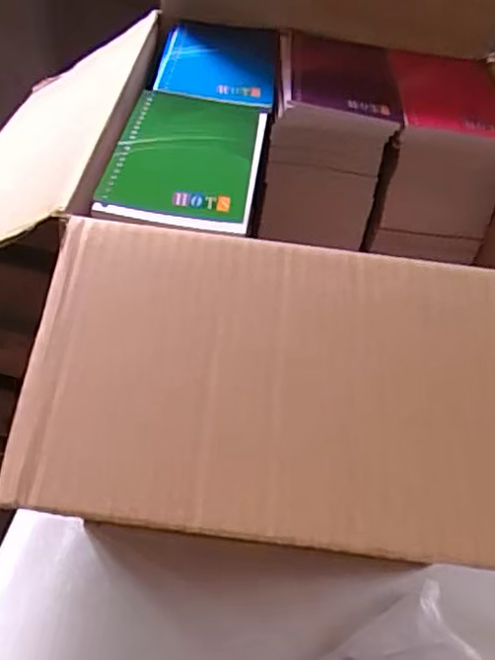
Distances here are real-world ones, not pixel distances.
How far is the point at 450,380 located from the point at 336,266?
7.3 cm

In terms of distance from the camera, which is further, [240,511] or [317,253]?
[317,253]

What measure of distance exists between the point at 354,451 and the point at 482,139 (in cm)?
26.7

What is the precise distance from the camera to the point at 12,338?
3.612 feet

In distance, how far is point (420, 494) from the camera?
0.277m

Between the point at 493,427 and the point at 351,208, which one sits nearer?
the point at 493,427

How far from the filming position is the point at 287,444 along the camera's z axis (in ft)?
0.934

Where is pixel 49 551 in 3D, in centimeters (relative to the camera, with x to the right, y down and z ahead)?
(-14.9, 16.5, 50.7)

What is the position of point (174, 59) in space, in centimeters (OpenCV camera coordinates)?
(-5.3, -19.8, 46.6)

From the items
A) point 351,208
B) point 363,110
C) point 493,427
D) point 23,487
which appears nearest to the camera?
point 23,487

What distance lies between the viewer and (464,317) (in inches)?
12.45

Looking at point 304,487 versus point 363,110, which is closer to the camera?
point 304,487

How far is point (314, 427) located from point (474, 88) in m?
0.321

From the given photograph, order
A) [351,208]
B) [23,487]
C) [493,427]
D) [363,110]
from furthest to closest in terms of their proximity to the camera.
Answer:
[351,208] > [363,110] > [493,427] > [23,487]

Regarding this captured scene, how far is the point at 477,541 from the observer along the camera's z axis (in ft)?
0.889

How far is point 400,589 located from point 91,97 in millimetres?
454

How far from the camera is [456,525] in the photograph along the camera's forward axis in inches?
10.72

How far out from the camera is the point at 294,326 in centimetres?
30.4

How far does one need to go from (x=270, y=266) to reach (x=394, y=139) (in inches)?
7.37

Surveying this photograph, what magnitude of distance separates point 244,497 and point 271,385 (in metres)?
0.051

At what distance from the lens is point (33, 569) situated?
0.497 m

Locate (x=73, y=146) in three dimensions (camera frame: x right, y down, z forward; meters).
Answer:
(-0.147, -0.155, 0.540)

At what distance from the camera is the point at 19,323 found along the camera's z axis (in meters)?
1.072
